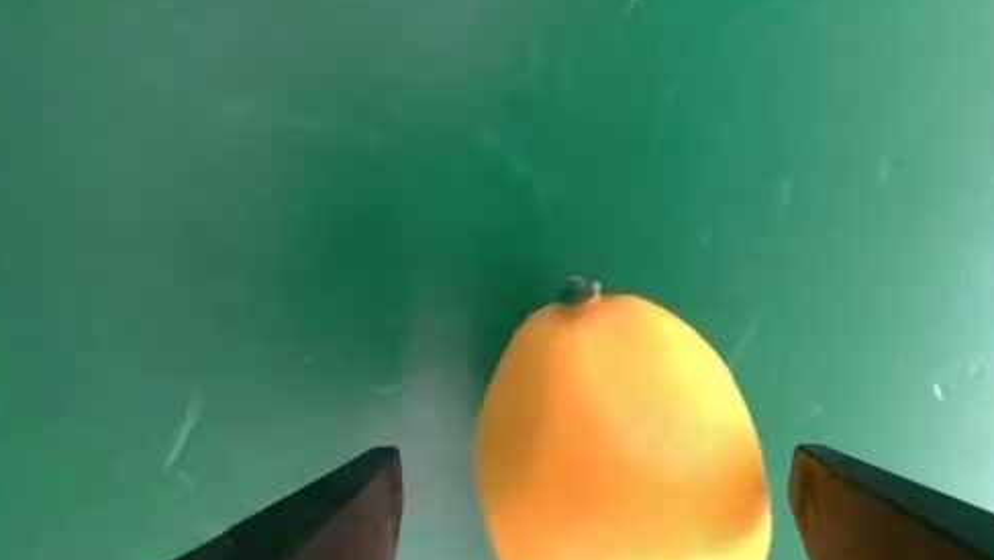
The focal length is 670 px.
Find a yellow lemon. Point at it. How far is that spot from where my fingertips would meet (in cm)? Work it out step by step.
Where the fingertips would meet: at (607, 474), depth ~ 10.9 cm
Yellow lemon: at (623, 479), depth ~ 10.5 cm
Forward = object depth - fingertip depth = 10.5 - 10.9 = -0.4 cm
Right of the fingertips ~ 0.2 cm
Down from the fingertips ~ 0.0 cm
Distance = sqrt(forward**2 + right**2 + down**2) = sqrt((-0.4)**2 + 0.2**2 + 0.0**2) = 0.4 cm
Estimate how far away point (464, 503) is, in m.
0.150
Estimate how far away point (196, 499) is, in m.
0.140
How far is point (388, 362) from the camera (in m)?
0.138
